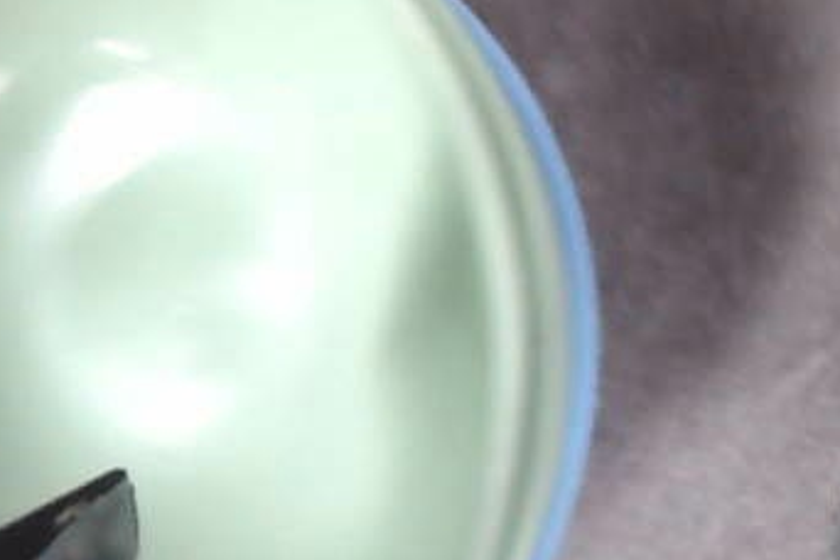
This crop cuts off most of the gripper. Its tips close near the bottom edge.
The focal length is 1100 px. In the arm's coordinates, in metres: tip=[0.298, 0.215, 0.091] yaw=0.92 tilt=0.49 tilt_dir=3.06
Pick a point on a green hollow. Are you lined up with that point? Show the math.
Green hollow: at (104, 266)
Where the gripper would land: (554, 511)
Gap right in the picture ≈ -0.091 m
Gap up in the picture ≈ 0.035 m
Picture right, in the arm's axes = (cos(yaw), sin(yaw)) = (cos(0.92), sin(0.92)) = (0.606, 0.796)
Picture up, in the arm's axes = (-sin(yaw), cos(yaw)) = (-0.796, 0.606)
Move = gap right * picture right + gap up * picture up = -0.091 * (0.606, 0.796) + 0.035 * (-0.796, 0.606) = (-0.083, -0.051) m
Goal = tip + move = (0.298, 0.215) + (-0.083, -0.051) = (0.215, 0.164) m
Distance to move = sqrt((-0.083)^2 + (-0.051)^2) = 0.097 m
Lined up (within 0.02 m)? 0.097 >= 0.02, so no
